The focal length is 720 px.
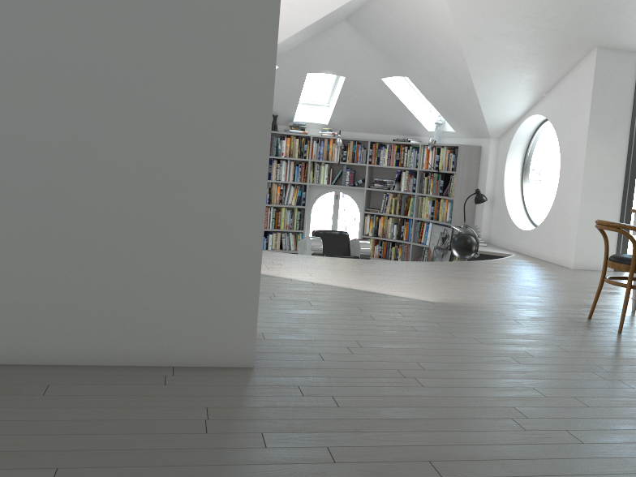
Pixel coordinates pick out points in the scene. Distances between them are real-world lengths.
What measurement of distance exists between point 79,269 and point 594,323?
3.51 m

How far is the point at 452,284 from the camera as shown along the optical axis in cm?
622

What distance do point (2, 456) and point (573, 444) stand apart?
6.46 feet

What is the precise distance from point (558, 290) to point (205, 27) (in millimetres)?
4334

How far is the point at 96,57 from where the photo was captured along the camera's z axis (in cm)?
308

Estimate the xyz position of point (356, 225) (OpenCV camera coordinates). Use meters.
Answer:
(2.00, -0.70, 37.19)

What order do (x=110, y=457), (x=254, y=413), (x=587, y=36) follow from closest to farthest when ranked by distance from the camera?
(x=110, y=457), (x=254, y=413), (x=587, y=36)

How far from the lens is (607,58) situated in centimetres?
768

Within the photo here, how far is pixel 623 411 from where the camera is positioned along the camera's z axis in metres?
3.10

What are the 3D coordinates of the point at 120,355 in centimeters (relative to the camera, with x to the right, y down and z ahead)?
(-88, 52, 325)

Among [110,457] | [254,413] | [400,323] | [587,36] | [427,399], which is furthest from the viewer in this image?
[587,36]

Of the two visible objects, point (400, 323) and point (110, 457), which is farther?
point (400, 323)

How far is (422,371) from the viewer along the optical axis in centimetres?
351

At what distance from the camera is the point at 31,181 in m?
3.09

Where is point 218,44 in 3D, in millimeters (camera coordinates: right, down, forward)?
(-436, -854, 3165)

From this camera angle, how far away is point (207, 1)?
313 cm

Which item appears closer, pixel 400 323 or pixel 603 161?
pixel 400 323

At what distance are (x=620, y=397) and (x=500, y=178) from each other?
681 cm

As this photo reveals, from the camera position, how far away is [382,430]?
8.84 ft

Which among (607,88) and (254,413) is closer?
(254,413)

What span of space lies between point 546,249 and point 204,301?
6.15 m

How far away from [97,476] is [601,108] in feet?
23.1

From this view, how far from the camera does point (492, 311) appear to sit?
5121 millimetres
